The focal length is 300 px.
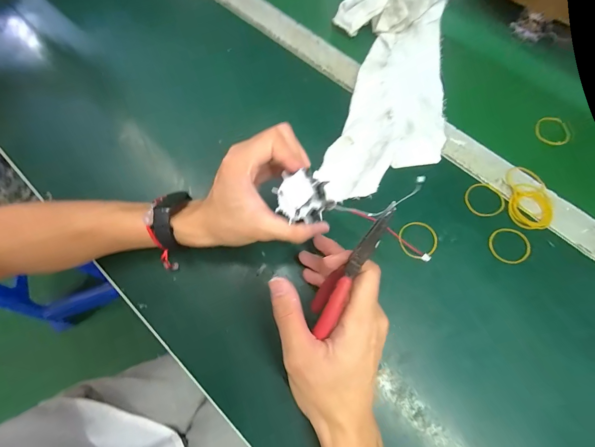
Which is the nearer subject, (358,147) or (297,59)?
(358,147)

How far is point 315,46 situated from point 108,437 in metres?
0.56

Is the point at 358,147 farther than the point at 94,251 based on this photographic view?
Yes

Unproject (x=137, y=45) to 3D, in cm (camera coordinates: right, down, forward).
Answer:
(-24.0, -26.8, 45.4)

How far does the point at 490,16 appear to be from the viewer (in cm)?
45.4

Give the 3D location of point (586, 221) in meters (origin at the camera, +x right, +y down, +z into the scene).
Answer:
(0.307, -0.002, 0.321)

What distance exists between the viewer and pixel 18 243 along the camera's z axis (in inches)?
11.08

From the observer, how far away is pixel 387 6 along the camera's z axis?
0.39 metres

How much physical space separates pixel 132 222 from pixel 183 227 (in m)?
0.06

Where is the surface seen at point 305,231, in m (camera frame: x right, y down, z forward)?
(0.007, 0.007, 0.252)

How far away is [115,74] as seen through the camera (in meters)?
0.48

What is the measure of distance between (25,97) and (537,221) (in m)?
0.73

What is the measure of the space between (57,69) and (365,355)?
590mm

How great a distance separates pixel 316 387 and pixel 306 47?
1.316 ft

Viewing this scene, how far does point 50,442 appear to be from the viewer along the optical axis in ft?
1.16

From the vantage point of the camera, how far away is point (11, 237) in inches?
11.02

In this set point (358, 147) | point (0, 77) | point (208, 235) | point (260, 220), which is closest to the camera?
point (260, 220)

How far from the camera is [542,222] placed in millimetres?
317

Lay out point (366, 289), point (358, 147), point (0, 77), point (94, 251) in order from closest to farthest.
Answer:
point (366, 289) → point (94, 251) → point (358, 147) → point (0, 77)

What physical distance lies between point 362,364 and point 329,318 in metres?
0.04

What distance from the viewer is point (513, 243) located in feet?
1.02

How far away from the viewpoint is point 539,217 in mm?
319

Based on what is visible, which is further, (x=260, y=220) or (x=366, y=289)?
(x=260, y=220)
